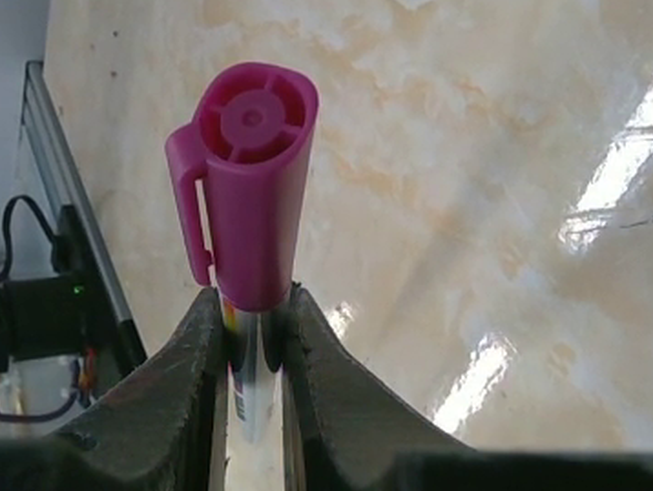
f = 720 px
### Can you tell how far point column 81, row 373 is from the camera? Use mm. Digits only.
612

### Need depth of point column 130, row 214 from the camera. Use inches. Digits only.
19.0

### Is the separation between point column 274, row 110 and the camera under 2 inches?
no

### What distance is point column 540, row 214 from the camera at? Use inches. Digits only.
7.6

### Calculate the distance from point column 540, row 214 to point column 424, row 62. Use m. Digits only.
0.064

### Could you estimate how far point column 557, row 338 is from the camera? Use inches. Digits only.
7.6

